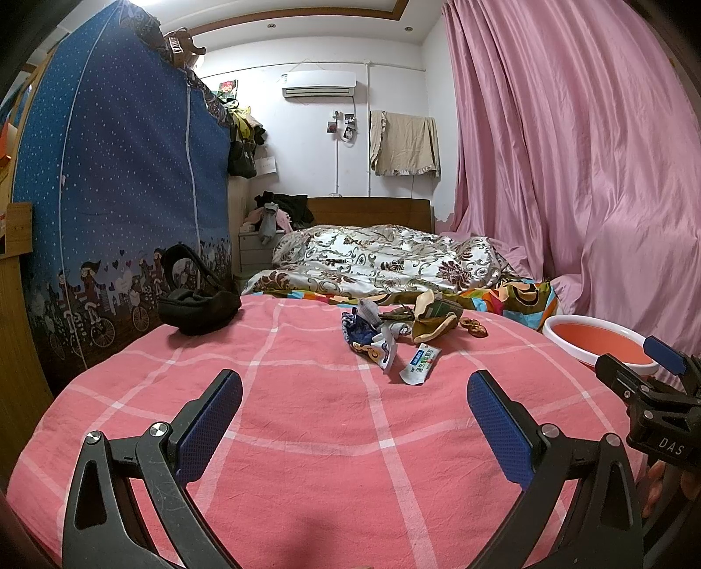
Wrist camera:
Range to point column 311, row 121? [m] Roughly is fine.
Looks like 2.43 metres.

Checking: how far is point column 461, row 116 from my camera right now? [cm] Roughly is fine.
163 centimetres.

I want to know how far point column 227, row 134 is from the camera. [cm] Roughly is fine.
It's 162 centimetres away.

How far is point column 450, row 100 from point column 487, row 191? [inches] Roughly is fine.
Around 51 inches, point to point.

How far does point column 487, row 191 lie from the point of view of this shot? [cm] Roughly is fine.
Its depth is about 155 centimetres.

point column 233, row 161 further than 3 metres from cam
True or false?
false

